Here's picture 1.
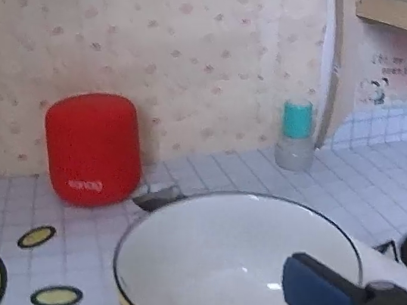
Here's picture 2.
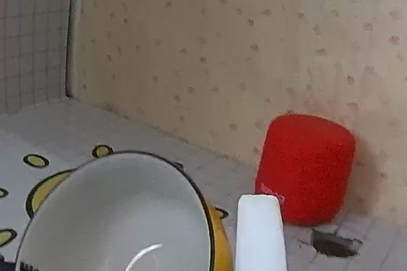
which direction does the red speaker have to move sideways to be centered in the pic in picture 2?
left
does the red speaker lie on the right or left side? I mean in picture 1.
left
